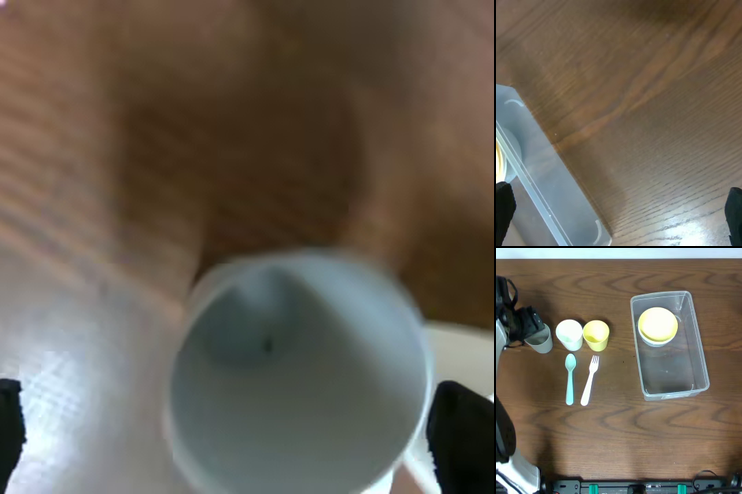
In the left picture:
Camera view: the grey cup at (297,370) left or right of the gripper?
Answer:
For the grey cup at (297,370), it's right.
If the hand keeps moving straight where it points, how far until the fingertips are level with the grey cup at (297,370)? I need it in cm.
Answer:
Approx. 8.0 cm.
